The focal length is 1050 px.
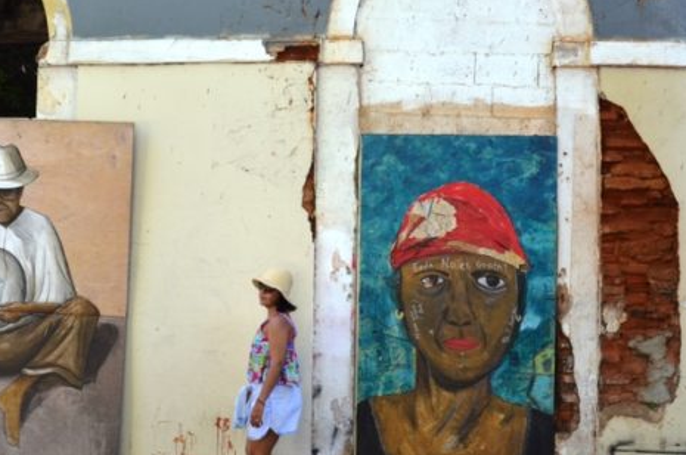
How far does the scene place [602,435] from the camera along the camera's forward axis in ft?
20.7

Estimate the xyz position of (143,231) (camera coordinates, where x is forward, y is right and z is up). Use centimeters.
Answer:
(642, -123, -2)

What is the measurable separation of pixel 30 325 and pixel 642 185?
3.77 m

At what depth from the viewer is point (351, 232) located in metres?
6.37

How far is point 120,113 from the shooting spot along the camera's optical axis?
21.2 feet

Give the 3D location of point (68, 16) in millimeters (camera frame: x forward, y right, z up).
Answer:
(6533, -1726, 1321)

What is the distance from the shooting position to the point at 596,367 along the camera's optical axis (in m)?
6.32

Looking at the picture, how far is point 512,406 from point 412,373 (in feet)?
2.03

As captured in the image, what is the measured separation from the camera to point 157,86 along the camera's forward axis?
6459mm

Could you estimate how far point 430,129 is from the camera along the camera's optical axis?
640 cm

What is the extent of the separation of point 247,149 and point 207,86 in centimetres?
47

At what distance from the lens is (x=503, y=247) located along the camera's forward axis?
20.8ft

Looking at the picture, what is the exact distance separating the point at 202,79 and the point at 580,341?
2771 millimetres

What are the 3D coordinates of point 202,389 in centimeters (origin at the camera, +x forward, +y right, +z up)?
(634, -85, -98)

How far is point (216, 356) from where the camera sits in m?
6.35

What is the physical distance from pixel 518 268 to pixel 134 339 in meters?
2.36

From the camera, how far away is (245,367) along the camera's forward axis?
635cm

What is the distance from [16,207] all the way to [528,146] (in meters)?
3.13
